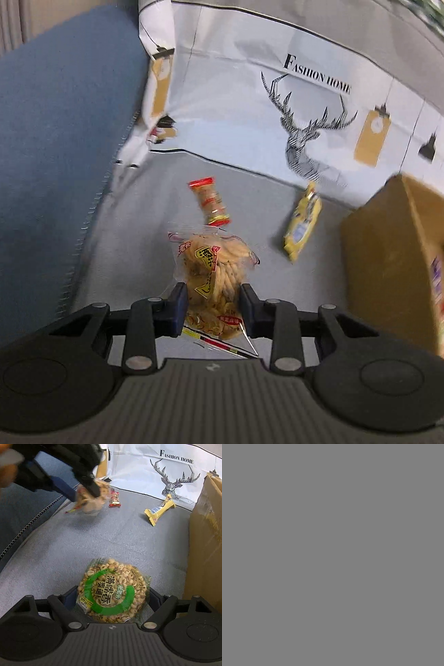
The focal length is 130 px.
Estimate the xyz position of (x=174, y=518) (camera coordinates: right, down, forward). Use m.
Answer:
(0.153, -0.090, 0.273)

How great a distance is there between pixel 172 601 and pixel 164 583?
0.11 meters

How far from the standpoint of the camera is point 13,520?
0.18 metres

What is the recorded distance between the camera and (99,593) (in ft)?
0.35

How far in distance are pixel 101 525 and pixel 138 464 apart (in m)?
0.33

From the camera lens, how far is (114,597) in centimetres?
10.5

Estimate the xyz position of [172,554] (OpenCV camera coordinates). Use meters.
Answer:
(0.111, -0.002, 0.212)

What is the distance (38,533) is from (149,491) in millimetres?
329

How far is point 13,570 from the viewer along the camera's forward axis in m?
0.19

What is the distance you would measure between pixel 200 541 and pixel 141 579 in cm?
12.6

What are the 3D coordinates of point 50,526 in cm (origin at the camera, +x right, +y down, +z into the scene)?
(-13.7, -6.5, 26.1)

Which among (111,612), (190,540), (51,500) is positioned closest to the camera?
(111,612)

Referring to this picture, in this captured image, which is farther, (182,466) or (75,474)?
(182,466)

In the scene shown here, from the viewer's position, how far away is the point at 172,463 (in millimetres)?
333

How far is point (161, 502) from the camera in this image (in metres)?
0.31

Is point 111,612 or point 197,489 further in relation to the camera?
point 197,489

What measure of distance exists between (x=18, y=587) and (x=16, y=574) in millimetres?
27

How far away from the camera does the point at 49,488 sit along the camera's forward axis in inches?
5.71

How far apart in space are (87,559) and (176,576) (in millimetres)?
150

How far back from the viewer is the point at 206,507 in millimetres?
159

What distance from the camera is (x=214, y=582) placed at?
3.61 inches

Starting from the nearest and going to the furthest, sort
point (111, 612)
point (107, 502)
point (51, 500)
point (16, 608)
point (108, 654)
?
1. point (108, 654)
2. point (16, 608)
3. point (111, 612)
4. point (51, 500)
5. point (107, 502)
